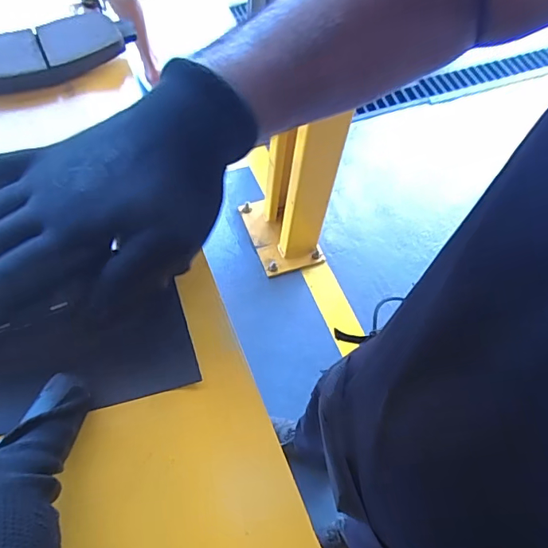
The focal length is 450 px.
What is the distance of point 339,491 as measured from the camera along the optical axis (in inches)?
21.54

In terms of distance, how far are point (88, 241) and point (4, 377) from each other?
0.277 feet

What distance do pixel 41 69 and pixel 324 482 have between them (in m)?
1.190

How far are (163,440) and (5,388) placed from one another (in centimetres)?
8.7

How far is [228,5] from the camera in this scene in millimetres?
2624

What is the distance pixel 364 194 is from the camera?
1915 millimetres

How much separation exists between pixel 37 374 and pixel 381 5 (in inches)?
11.20

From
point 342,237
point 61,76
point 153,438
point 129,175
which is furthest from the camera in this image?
point 342,237

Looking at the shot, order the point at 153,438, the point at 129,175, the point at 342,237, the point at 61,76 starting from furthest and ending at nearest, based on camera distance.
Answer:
1. the point at 342,237
2. the point at 61,76
3. the point at 129,175
4. the point at 153,438

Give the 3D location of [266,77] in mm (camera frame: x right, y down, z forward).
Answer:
(-8, -100, 259)

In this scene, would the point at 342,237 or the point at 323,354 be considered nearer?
the point at 323,354

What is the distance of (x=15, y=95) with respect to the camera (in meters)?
0.338

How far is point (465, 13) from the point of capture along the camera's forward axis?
32.7 centimetres

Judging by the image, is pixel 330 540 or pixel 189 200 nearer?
pixel 189 200

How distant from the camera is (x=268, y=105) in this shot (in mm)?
264

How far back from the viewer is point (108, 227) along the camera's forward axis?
221mm

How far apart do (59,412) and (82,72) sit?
27.2 cm

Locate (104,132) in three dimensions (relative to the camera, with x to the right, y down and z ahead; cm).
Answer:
(-9.4, -7.4, 24.9)

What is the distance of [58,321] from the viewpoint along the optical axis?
0.226 metres

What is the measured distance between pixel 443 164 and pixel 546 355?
5.968 feet

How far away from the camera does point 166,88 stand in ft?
0.823

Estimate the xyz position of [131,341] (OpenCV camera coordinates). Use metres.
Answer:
(-0.078, 0.037, 0.229)

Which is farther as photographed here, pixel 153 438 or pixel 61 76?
pixel 61 76
